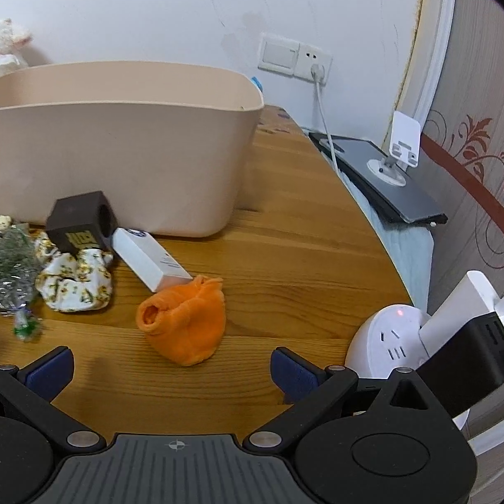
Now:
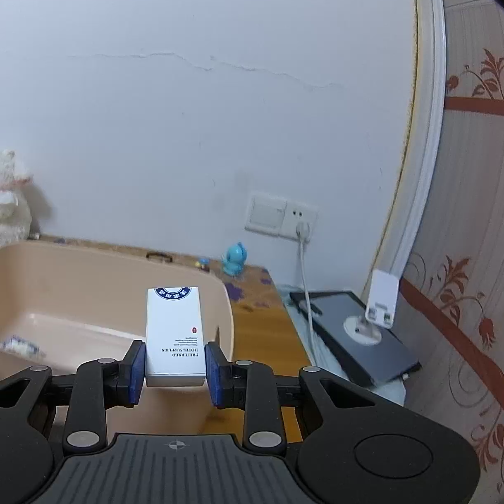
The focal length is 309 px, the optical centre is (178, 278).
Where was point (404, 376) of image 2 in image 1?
[432, 224]
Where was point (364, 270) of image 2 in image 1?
[383, 121]
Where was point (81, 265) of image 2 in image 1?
[91, 78]
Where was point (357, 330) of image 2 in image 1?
[381, 170]
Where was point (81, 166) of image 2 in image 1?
[82, 21]
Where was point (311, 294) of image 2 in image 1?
[332, 136]
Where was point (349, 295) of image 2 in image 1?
[369, 143]
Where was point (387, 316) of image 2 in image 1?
[412, 156]
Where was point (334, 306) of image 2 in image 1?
[356, 149]
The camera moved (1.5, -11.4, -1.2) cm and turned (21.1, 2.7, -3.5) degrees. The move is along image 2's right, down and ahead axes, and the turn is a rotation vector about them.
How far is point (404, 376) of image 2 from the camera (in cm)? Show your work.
In image 1: (432, 224)
Lens distortion: too large to triangulate
Estimated depth ≈ 51.3 cm
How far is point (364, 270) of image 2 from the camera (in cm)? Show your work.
In image 1: (383, 121)
Lens distortion: too large to triangulate
Estimated depth ≈ 77.8 cm
